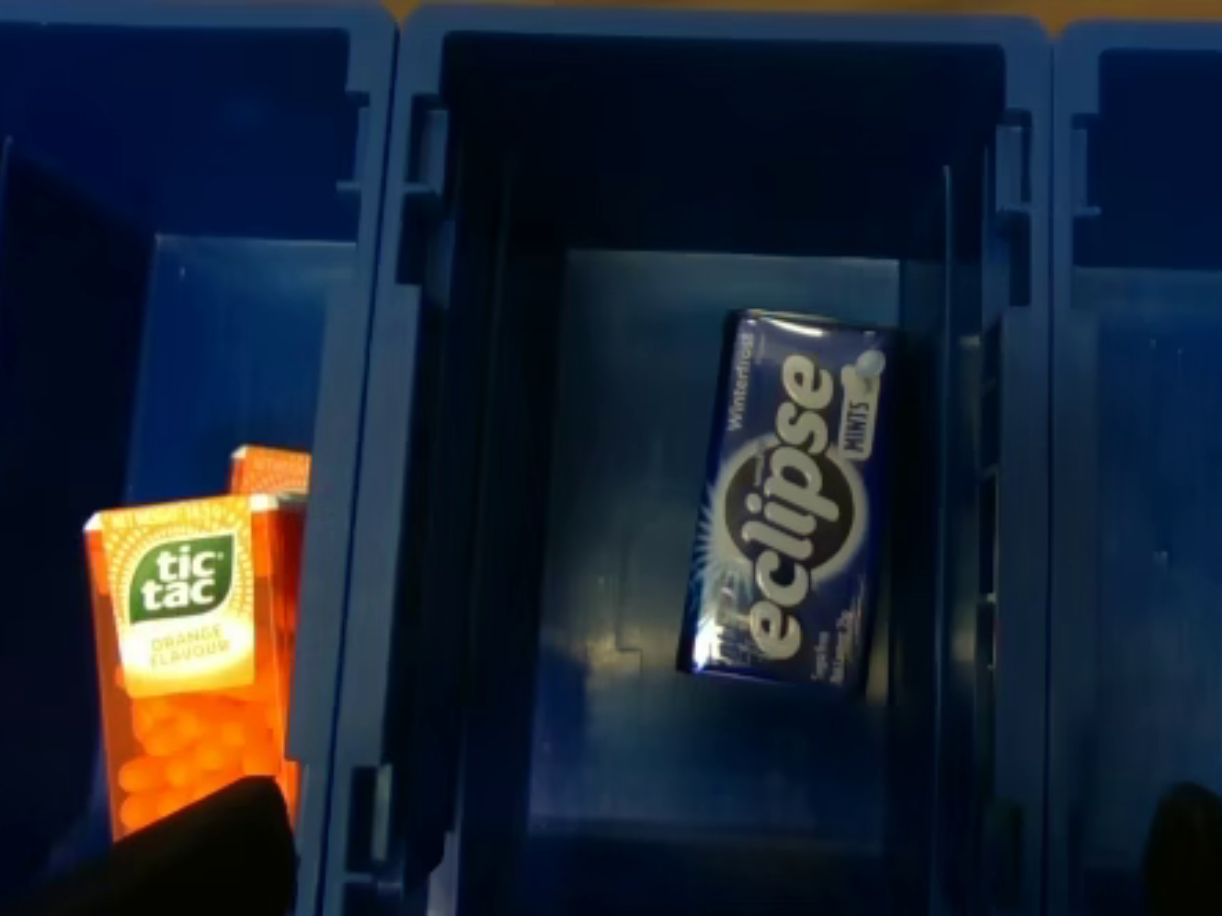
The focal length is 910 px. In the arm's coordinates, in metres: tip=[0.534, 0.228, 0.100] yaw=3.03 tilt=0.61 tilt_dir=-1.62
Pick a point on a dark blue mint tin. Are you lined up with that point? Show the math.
Dark blue mint tin: pixel (782, 578)
Where the gripper would land if it went straight down: (747, 692)
Gap right in the picture ~ 0.007 m
Gap up in the picture ~ 0.026 m
Picture right, in the arm's axes = (cos(yaw), sin(yaw)) = (cos(3.03), sin(3.03)) = (-0.994, 0.111)
Picture up, in the arm's axes = (-sin(yaw), cos(yaw)) = (-0.111, -0.994)
Move = gap right * picture right + gap up * picture up = 0.007 * (-0.994, 0.111) + 0.026 * (-0.111, -0.994) = (-0.010, -0.025) m
Target = tip + move = (0.534, 0.228) + (-0.010, -0.025) = (0.524, 0.203) m
Length of the move = sqrt((-0.010)**2 + (-0.025)**2) = 0.027 m
Lined up (within 0.02 m)? 0.027 >= 0.02, so no
